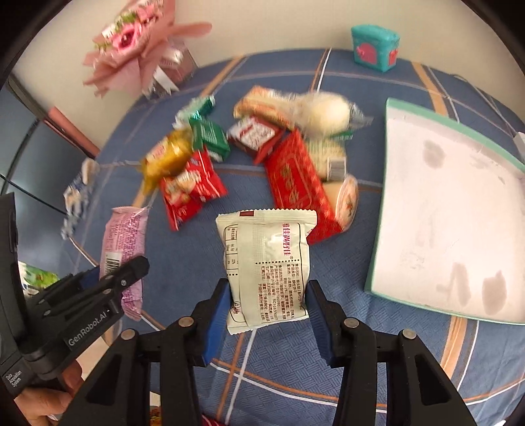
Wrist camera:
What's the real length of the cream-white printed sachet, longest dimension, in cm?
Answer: 7.0 cm
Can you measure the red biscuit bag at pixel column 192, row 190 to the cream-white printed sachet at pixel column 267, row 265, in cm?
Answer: 12.8 cm
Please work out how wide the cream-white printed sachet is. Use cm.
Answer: 4.9 cm
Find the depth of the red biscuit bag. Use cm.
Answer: 19.6 cm
